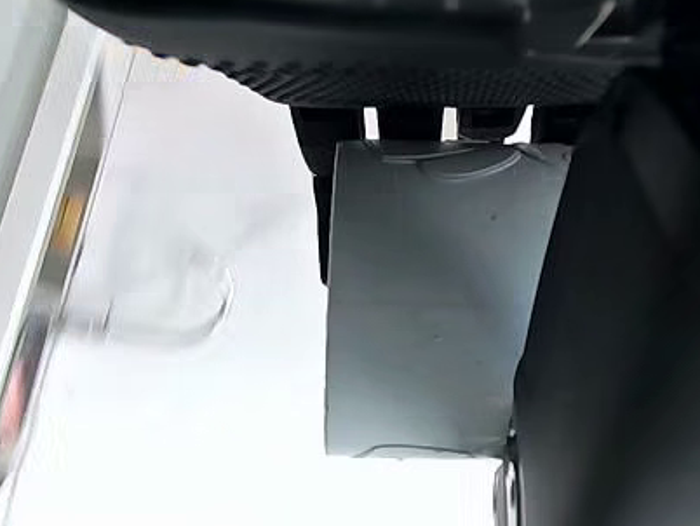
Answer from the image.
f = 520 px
- Assess if point (686, 453) is at a larger distance from the camera than point (425, 284).
= No
- How far does the camera sit from point (511, 403)? (in cm) Digits only.
= 9
- Please compute the straight-line distance between point (425, 284) and point (686, 453). (in cm) Digits only.
= 5
- How far does point (310, 77) lie from the point of view of this shot? (in cm) Digits only.
= 7
- is point (525, 147) nearer to camera compared to point (23, 168)
= Yes
- Measure the straight-line distance from point (310, 77) to point (511, 403). (in cm) Digits only.
= 6
- How distant is point (525, 147) from point (23, 168)? (in cm) Digits only.
= 72
